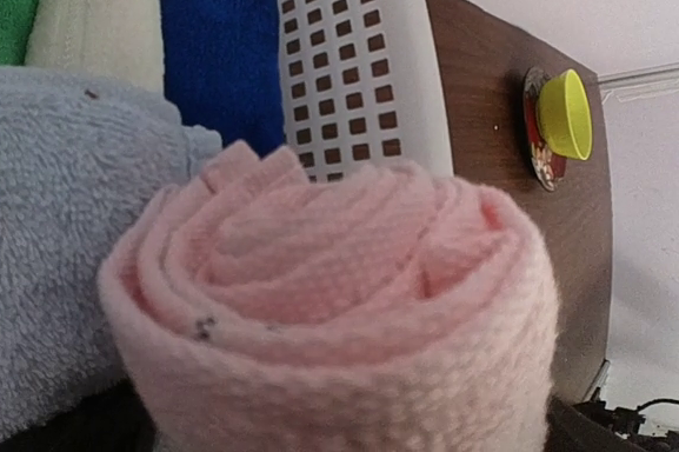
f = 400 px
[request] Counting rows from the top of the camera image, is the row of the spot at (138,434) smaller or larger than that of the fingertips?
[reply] larger
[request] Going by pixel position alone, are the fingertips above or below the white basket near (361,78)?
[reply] below
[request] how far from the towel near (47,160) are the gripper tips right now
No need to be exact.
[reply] 8 cm
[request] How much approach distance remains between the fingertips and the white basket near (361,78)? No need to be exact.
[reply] 9 cm
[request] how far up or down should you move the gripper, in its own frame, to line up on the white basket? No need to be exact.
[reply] up by 6 cm
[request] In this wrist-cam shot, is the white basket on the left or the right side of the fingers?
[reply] right
